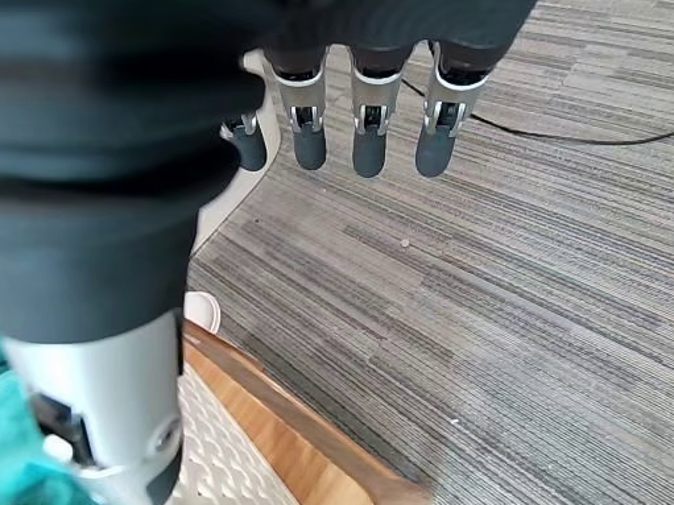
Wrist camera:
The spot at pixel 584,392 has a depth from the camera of 55.4 centimeters.
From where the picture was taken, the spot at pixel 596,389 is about 55.2 centimeters away.
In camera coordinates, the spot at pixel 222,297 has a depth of 80.0 centimeters.
